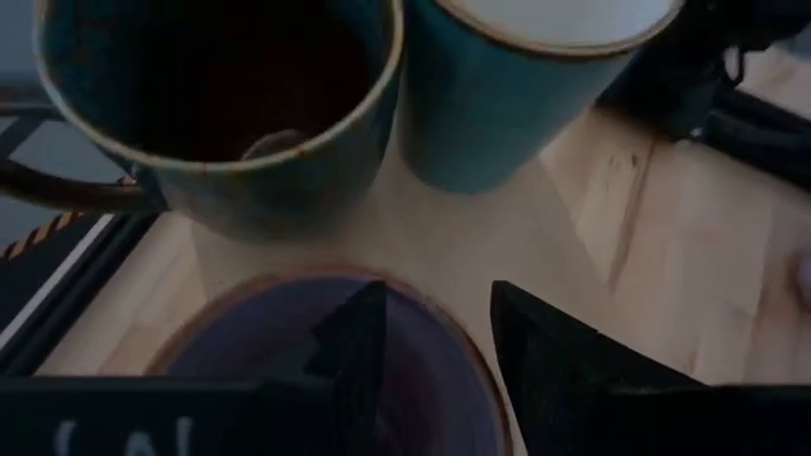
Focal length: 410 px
Measured in the wrist cam image, the handle @ (32, 185)'s vertical distance from the end effector's aim line is 2.2 centimetres up.
Depth-wise, along the approach, the handle @ (32, 185) lies in front of the fingers by 4.5 centimetres.
With respect to the gripper tips, the lateral displacement of the handle @ (32, 185) is 14.4 centimetres left.
